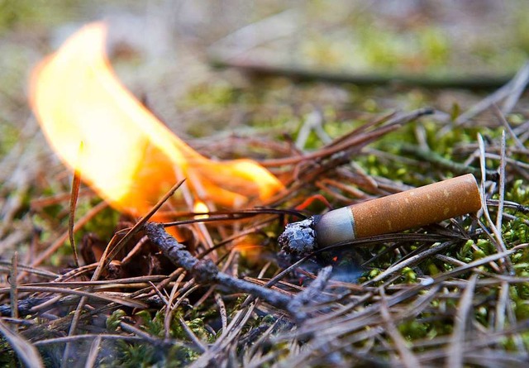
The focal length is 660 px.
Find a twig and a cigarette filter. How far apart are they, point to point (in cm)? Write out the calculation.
Twig: at (359, 78), depth ≈ 22.2 cm
Cigarette filter: at (385, 215), depth ≈ 12.8 cm
Difference across the image ≈ 4.2 cm
Depth difference = 22.2 - 12.8 = 9.4 cm
Total distance = √(difference across the image² + depth difference²) = √(4.2² + 9.4²) = 10.3 cm
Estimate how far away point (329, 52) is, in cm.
25.4
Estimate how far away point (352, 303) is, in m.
0.12
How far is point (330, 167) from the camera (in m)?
0.16
